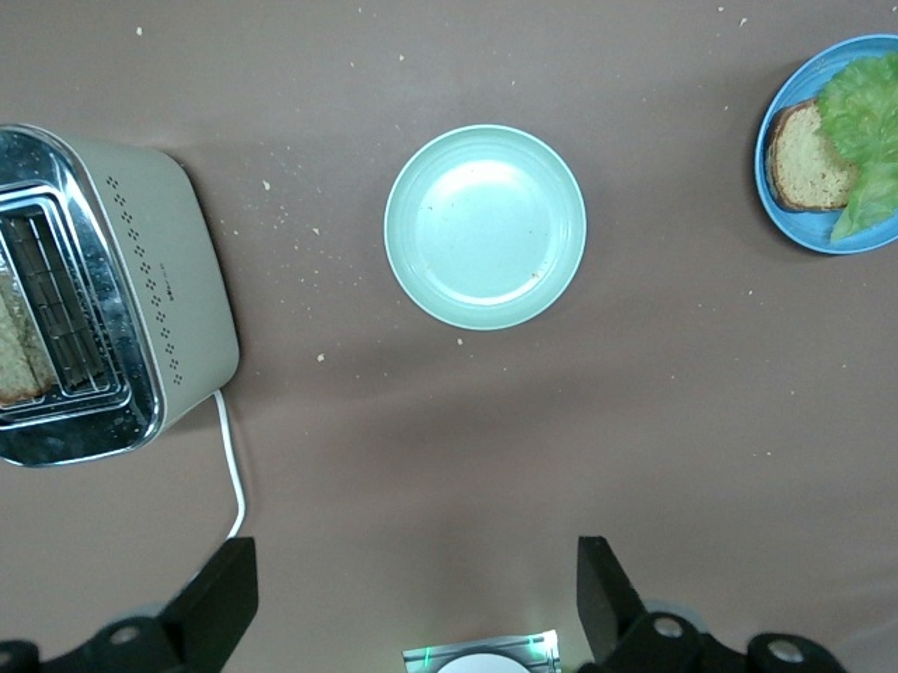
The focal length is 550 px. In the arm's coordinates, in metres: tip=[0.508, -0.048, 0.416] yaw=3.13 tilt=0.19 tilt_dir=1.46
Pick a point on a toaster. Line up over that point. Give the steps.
Toaster: at (119, 335)
Where the gripper would land: (449, 294)
Error right in the image: about -0.239 m
Error up in the image: about 0.007 m (as if seen from straight overhead; perspective puts the point's pixel below the landing spot)
Image right, in the arm's axes = (cos(yaw), sin(yaw)) = (cos(3.13), sin(3.13)) = (-1.000, 0.012)
Image up, in the arm's axes = (-sin(yaw), cos(yaw)) = (-0.012, -1.000)
Move = error right * image right + error up * image up = -0.239 * (-1.000, 0.012) + 0.007 * (-0.012, -1.000) = (0.239, -0.010) m
New position = tip + move = (0.508, -0.048) + (0.239, -0.010) = (0.747, -0.058) m
Distance to move = sqrt(0.239^2 + (-0.010)^2) = 0.239 m
Lined up before the move (within 0.02 m)? 0.239 >= 0.02, so no
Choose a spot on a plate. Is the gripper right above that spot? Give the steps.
Plate: at (484, 220)
Where the gripper would land: (449, 294)
Error right in the image: about 0.037 m
Error up in the image: about 0.072 m
Image right, in the arm's axes = (cos(yaw), sin(yaw)) = (cos(3.13), sin(3.13)) = (-1.000, 0.012)
Image up, in the arm's axes = (-sin(yaw), cos(yaw)) = (-0.012, -1.000)
Move = error right * image right + error up * image up = 0.037 * (-1.000, 0.012) + 0.072 * (-0.012, -1.000) = (-0.038, -0.072) m
New position = tip + move = (0.508, -0.048) + (-0.038, -0.072) = (0.470, -0.120) m
Distance to move = sqrt((-0.038)^2 + (-0.072)^2) = 0.081 m
Lined up (within 0.02 m)? 0.081 >= 0.02, so no
